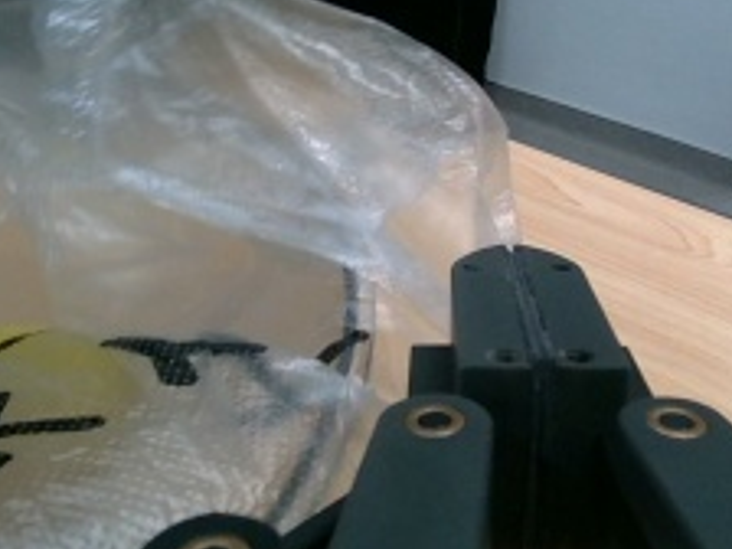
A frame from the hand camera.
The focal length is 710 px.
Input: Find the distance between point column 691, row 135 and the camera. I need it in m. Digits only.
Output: 1.64
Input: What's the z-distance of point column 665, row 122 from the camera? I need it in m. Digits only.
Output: 1.66
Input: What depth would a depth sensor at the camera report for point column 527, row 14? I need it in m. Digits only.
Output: 1.74
